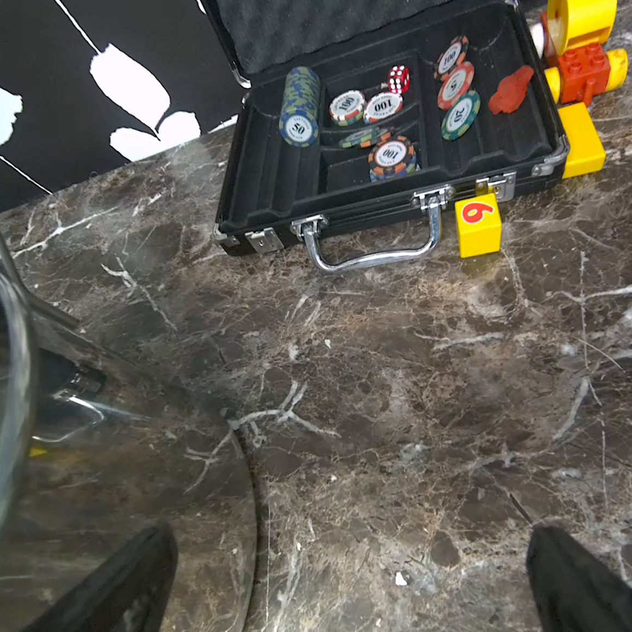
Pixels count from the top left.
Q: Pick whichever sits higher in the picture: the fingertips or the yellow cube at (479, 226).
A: The yellow cube at (479, 226)
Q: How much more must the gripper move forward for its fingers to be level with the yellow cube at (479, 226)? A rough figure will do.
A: 8 in
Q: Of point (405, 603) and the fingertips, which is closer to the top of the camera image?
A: The fingertips
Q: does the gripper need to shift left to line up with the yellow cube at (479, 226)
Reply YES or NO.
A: NO
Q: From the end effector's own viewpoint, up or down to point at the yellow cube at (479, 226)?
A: Up
